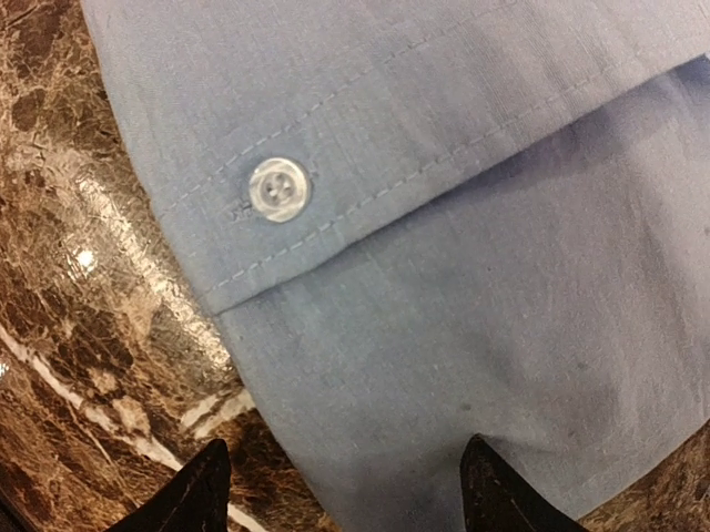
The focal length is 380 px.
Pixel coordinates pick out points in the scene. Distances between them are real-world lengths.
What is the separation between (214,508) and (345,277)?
0.068m

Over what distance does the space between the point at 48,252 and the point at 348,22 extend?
109 mm

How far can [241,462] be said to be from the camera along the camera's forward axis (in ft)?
0.323

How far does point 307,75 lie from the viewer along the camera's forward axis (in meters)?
0.077

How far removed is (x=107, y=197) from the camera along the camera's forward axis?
0.308 ft

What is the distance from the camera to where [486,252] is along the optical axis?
8.3 centimetres

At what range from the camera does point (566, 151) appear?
80 millimetres

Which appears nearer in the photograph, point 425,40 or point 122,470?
point 425,40

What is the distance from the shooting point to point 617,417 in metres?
0.085

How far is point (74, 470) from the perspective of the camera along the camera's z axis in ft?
0.321

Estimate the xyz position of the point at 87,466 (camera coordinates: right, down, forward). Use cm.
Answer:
(-8.9, 6.9, 9.8)

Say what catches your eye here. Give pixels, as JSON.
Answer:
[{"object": "button", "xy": [279, 188]}]

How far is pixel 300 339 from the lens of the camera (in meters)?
0.086

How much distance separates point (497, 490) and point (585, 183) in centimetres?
7.6

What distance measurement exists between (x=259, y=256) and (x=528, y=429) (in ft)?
0.269

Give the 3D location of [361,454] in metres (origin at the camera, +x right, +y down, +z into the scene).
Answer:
(0.004, 0.048, 0.089)
